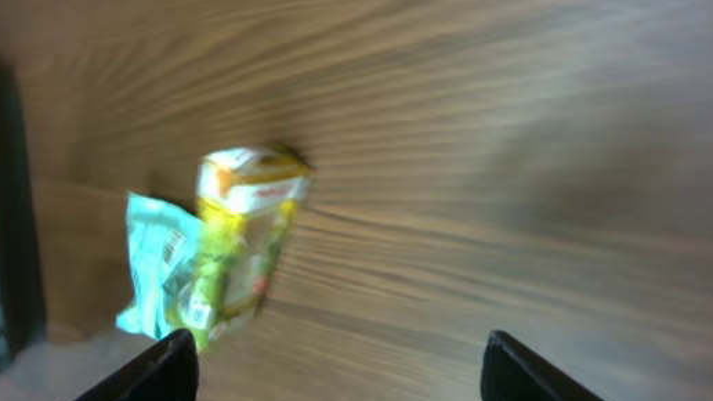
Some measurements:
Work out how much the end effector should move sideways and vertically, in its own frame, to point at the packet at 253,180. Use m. Left by 0.048 meters, down by 0.029 meters.
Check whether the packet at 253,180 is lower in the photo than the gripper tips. No.
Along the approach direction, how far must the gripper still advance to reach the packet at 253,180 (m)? 0.161 meters.
